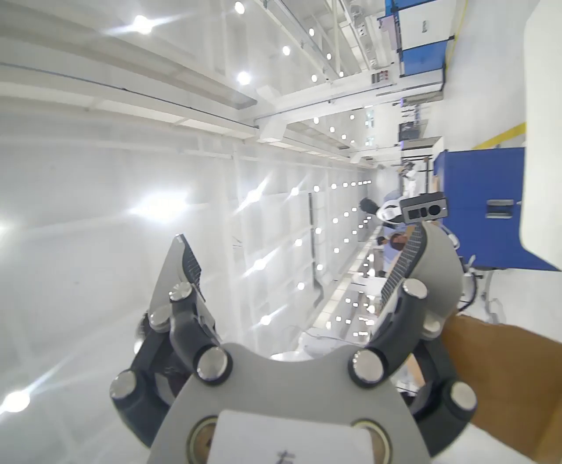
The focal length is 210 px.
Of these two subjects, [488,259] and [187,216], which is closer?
[488,259]

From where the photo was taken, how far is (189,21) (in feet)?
11.37

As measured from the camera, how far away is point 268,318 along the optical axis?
5.19m

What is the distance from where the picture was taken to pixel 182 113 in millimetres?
3777

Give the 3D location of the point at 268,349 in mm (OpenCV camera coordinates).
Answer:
(-490, 3083, 5107)

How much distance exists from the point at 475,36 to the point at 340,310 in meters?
6.56

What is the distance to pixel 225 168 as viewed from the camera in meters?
4.80

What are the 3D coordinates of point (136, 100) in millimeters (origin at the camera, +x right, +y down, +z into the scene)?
(-2498, -2027, 3257)

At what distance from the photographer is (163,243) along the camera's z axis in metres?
3.83

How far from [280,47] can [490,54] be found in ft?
14.67

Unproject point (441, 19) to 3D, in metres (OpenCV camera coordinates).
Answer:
(2.855, -3.861, 3.634)

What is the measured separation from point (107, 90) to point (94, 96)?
0.744ft

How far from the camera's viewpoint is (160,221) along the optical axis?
381.5 centimetres

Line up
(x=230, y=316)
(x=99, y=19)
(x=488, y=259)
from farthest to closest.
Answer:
1. (x=230, y=316)
2. (x=99, y=19)
3. (x=488, y=259)

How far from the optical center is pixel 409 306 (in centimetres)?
7.5

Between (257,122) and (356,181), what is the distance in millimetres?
4300

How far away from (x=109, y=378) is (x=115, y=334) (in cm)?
67.1

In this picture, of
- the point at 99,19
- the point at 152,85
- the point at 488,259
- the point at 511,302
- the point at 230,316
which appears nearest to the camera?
the point at 488,259

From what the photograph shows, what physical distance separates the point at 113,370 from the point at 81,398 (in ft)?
1.78

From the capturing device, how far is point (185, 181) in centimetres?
417.6

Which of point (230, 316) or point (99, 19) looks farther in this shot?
point (230, 316)

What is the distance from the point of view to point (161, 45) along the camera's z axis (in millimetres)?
3208

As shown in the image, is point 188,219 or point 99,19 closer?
point 99,19
